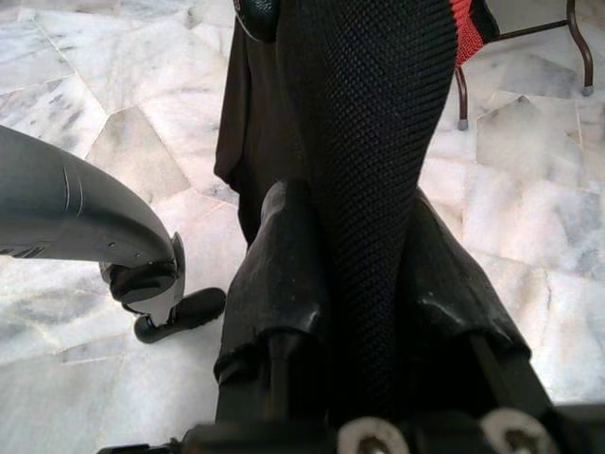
Prompt: I want to know how far the spot at (x=120, y=218) is from the camera.
Response: About 0.352 meters

Prompt: Is it the spot at (x=599, y=122) or the spot at (x=531, y=215) that's closer to the camera?
Response: The spot at (x=531, y=215)

Prompt: What's the distance from my viewpoint to the spot at (x=59, y=280)?
Response: About 0.827 meters

Prompt: what is distance of the spot at (x=536, y=99) to the camera
Response: About 1.198 meters

Prompt: Is the gap between the camera and the spot at (x=28, y=89) smaller than 1.5 meters? Yes or no?
Response: Yes

